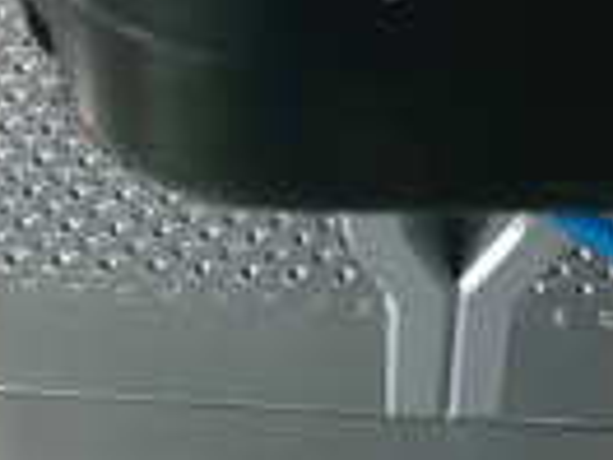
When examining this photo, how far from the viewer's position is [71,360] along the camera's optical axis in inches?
21.99

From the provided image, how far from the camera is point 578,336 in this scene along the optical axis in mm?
566

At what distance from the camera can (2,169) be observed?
2.077ft

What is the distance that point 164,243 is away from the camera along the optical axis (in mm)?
603

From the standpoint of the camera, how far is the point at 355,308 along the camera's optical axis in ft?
1.889

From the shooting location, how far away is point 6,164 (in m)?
0.636

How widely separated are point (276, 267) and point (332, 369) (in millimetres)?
59

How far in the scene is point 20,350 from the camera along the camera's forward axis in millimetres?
562

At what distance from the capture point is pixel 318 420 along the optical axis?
538 mm

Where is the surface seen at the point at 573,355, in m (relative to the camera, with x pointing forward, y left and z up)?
(0.558, -0.107, -0.050)

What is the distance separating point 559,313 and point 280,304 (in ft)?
0.375

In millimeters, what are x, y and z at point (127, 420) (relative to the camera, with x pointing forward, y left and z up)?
(538, 69, -73)

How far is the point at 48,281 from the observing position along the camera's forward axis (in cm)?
58.7

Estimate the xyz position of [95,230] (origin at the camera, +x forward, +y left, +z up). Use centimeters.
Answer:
(60.8, 9.1, 0.0)
